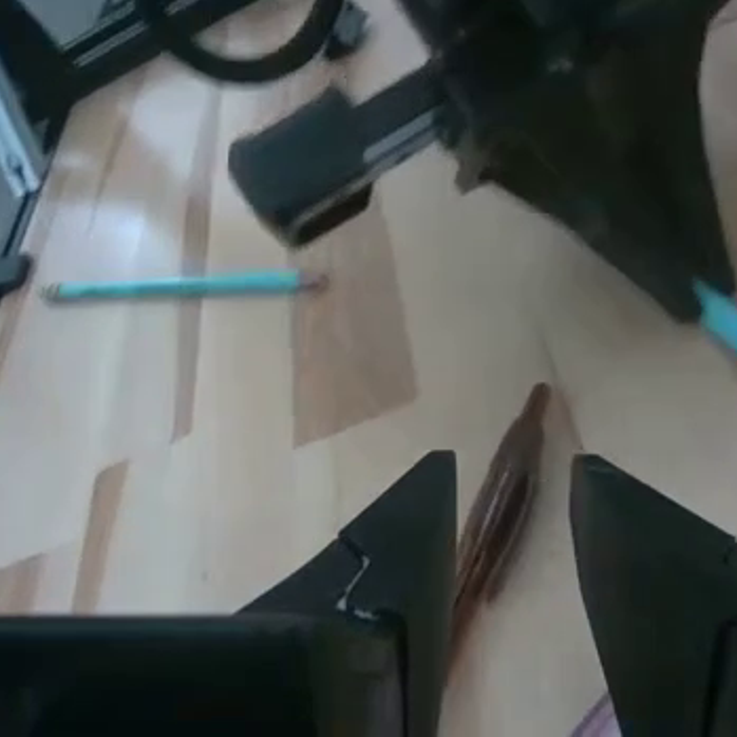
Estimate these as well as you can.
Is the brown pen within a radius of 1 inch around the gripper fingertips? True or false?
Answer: false
